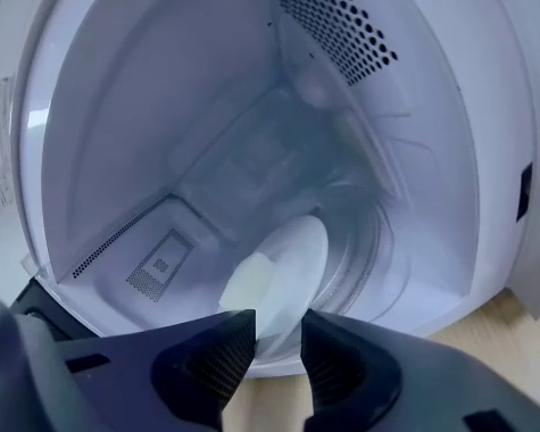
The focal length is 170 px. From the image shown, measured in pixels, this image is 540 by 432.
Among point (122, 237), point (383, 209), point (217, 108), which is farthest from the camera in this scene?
point (217, 108)

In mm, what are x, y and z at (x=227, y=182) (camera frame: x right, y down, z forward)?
(-80, -64, 321)

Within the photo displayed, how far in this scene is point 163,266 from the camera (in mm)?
253

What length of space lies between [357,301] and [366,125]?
4.36 inches

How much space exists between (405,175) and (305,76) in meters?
0.10

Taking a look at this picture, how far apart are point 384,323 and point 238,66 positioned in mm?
304

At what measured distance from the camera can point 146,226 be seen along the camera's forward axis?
24.9cm

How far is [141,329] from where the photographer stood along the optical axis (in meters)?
0.15

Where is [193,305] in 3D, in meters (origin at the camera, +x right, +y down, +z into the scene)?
(-0.119, 0.136, 0.235)

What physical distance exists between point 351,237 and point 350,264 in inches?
1.28

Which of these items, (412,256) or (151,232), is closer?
(412,256)

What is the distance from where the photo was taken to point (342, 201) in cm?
20.8

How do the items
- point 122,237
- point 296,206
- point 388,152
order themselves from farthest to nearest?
1. point 296,206
2. point 122,237
3. point 388,152

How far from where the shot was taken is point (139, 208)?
233 millimetres

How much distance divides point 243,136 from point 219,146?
0.04m

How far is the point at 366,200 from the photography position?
17.3cm

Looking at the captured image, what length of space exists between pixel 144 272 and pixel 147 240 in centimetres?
5.2

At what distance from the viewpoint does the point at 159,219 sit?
281mm

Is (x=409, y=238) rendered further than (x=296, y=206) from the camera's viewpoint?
No

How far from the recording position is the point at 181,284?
25.5 centimetres

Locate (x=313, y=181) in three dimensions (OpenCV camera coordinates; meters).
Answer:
(0.075, -0.061, 0.294)

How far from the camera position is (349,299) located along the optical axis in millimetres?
103

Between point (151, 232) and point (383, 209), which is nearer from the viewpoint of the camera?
point (383, 209)
